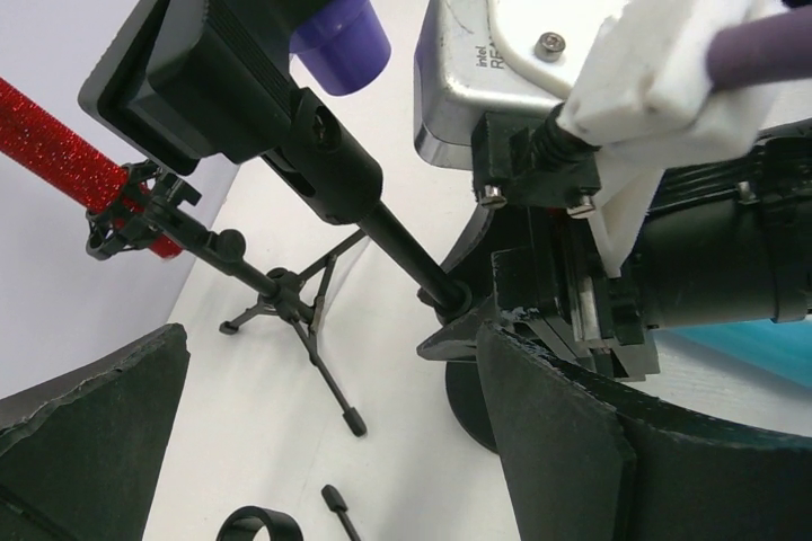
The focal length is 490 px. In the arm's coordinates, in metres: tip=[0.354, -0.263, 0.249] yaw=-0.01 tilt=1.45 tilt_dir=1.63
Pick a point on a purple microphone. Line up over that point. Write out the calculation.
Purple microphone: at (335, 62)
Spot straight below the gripper: (514, 462)
Offset right in the picture ≈ 0.027 m (measured parallel to the ground, though from here the point appears left of the landing spot)
Offset up in the picture ≈ 0.059 m
Picture right, in the arm's axes = (cos(yaw), sin(yaw)) = (cos(-0.01), sin(-0.01)) = (1.000, -0.010)
Picture up, in the arm's axes = (-sin(yaw), cos(yaw)) = (0.010, 1.000)
Move = offset right × picture right + offset up × picture up = 0.027 × (1.000, -0.010) + 0.059 × (0.010, 1.000) = (0.028, 0.059) m
New position = tip + move = (0.354, -0.263) + (0.028, 0.059) = (0.382, -0.204) m
Length of the move = √(0.028² + 0.059²) = 0.065 m
Lined up already (within 0.02 m)? 0.065 ≥ 0.02, so no
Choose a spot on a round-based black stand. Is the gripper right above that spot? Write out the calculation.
Round-based black stand: at (465, 391)
Spot straight below the gripper: (514, 462)
Offset right in the picture ≈ -0.020 m
Offset up in the picture ≈ 0.045 m
Picture right, in the arm's axes = (cos(yaw), sin(yaw)) = (cos(-0.01), sin(-0.01)) = (1.000, -0.010)
Picture up, in the arm's axes = (-sin(yaw), cos(yaw)) = (0.010, 1.000)
Move = offset right × picture right + offset up × picture up = -0.020 × (1.000, -0.010) + 0.045 × (0.010, 1.000) = (-0.020, 0.045) m
New position = tip + move = (0.354, -0.263) + (-0.020, 0.045) = (0.334, -0.218) m
Length of the move = √((-0.020)² + 0.045²) = 0.049 m
Lined up (within 0.02 m)? 0.049 ≥ 0.02, so no
